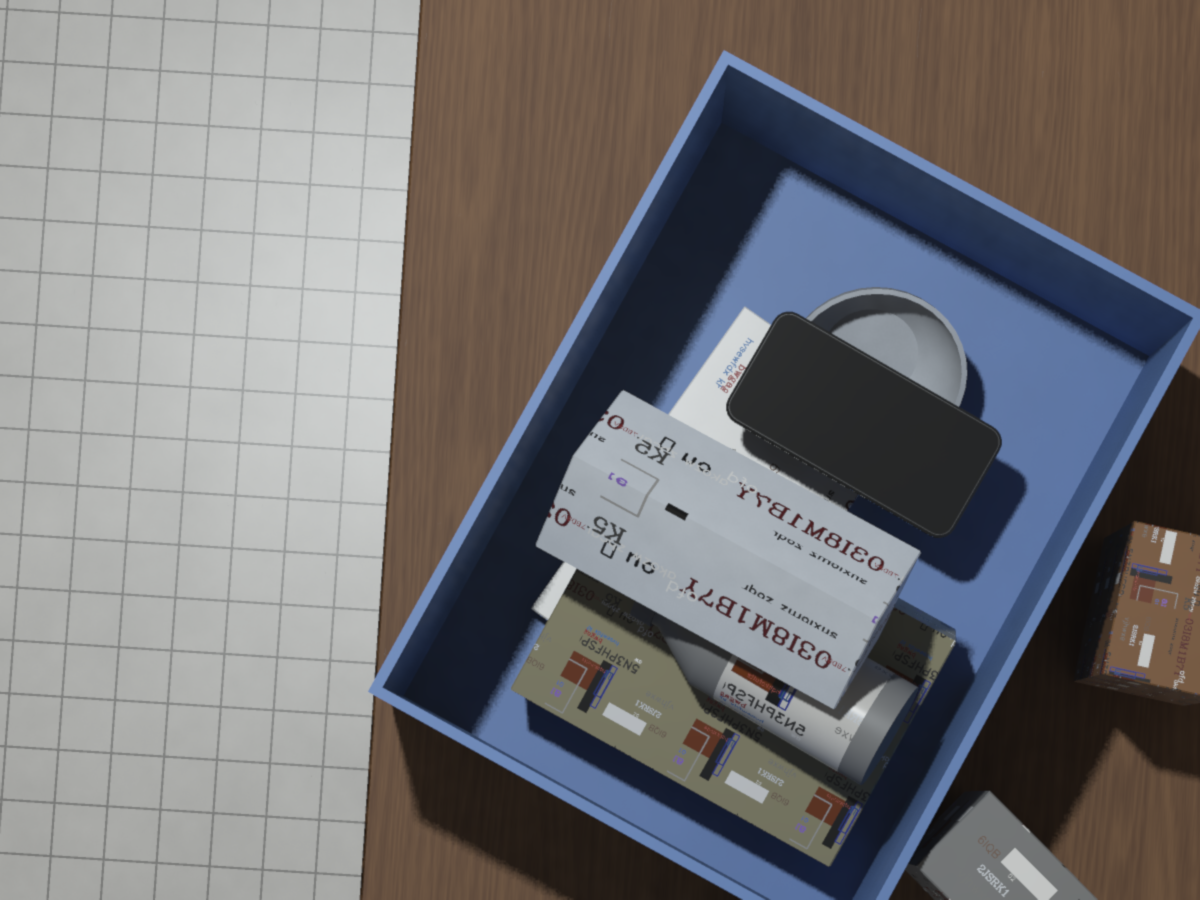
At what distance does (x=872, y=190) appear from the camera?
2.649 metres

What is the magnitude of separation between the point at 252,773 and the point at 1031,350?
0.986m

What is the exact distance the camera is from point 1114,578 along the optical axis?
8.419 feet

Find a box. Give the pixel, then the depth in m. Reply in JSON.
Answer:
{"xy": [727, 548], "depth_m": 2.472}

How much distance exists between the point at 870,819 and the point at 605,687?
190mm

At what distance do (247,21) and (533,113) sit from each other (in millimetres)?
850

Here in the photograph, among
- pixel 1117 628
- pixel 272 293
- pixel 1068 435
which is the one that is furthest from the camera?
pixel 272 293

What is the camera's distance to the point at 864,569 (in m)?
2.485

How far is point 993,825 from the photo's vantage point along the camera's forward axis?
2483mm

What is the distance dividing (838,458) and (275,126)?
1020 millimetres

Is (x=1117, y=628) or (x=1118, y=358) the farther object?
(x=1118, y=358)

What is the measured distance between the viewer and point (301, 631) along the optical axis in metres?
3.483

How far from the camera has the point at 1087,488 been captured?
2586 mm

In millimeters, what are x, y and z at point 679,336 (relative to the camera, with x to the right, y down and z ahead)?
(47, -67, 2699)

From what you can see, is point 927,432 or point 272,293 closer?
point 927,432

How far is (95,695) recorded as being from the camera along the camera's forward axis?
11.421ft

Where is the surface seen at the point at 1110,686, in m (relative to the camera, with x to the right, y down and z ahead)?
(0.296, 0.137, 2.643)

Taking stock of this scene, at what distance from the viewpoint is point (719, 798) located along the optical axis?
2.604 metres
